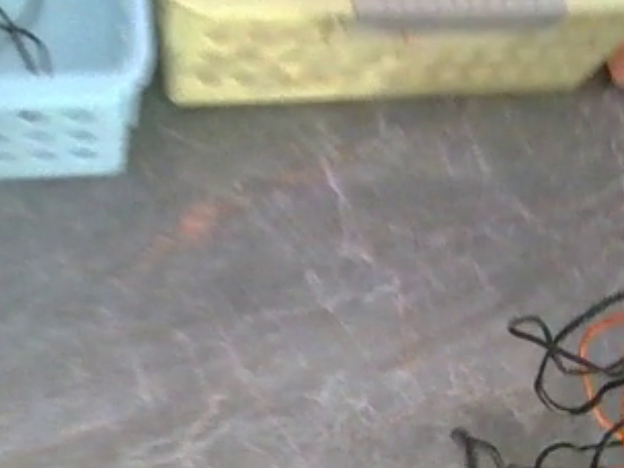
Query: Does the surface at (522, 3) lie beyond 50 centimetres of the camera?
Result: no
Query: What distance is the surface at (567, 128) from the camera at? In cm, please. No need to be exact.
Result: 38 centimetres
Query: Along the optical axis, what's the offset from the surface at (128, 411) to the surface at (298, 167)? In cm, please. No need to be exact.
Result: 5 centimetres
Query: Estimate the distance between the camera and the surface at (23, 259). In cm, please. No need to be exact.
Result: 30 centimetres
Query: How much greater is the camera distance to the surface at (442, 87) than to the surface at (271, 458)? In cm, please. No need to be exact.
Result: 6 centimetres
Query: What's the length of the vector from the surface at (442, 87) to the surface at (522, 3)? In cm, please. No need to be exact.
Result: 7 centimetres
